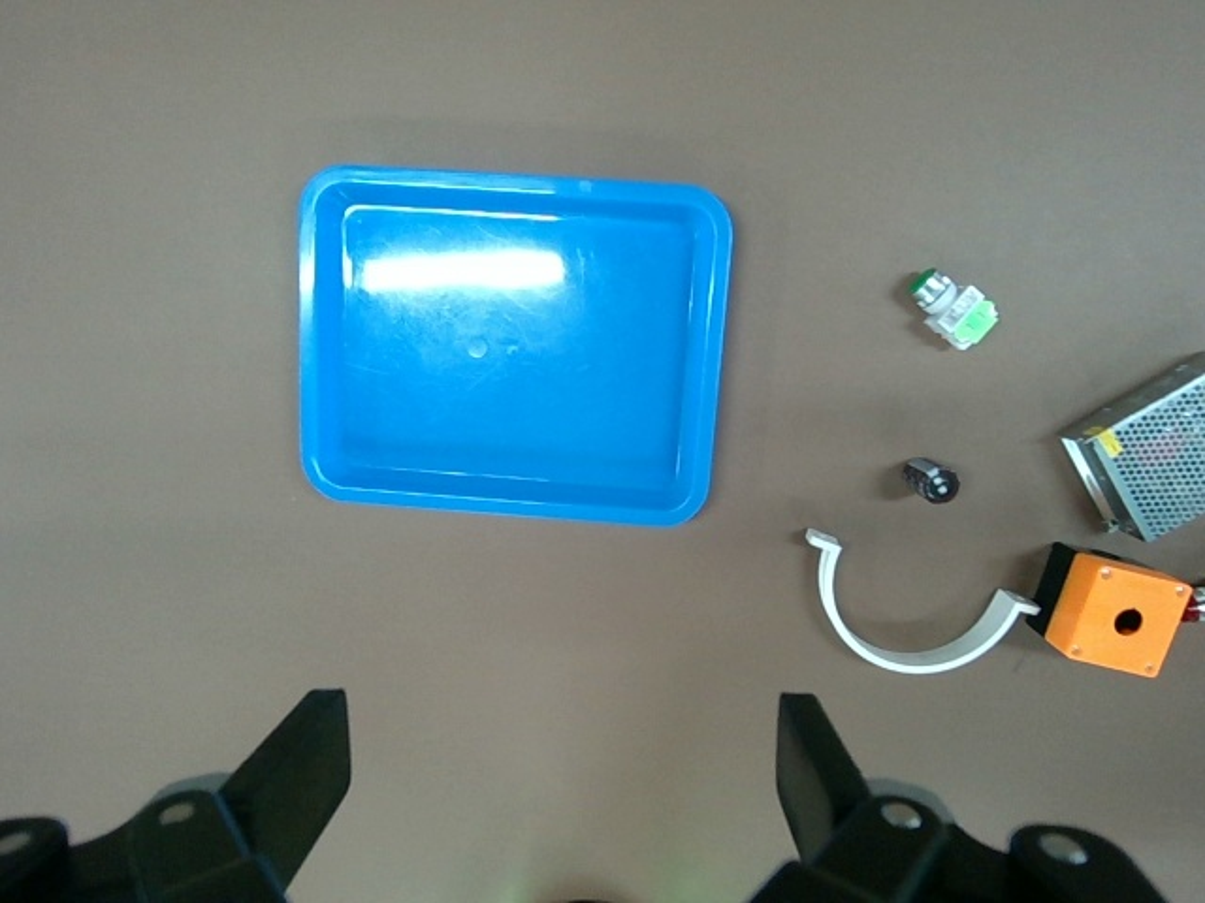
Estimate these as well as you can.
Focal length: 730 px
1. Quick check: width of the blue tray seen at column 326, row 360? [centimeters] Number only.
33.4
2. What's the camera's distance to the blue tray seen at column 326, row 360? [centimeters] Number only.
58.9
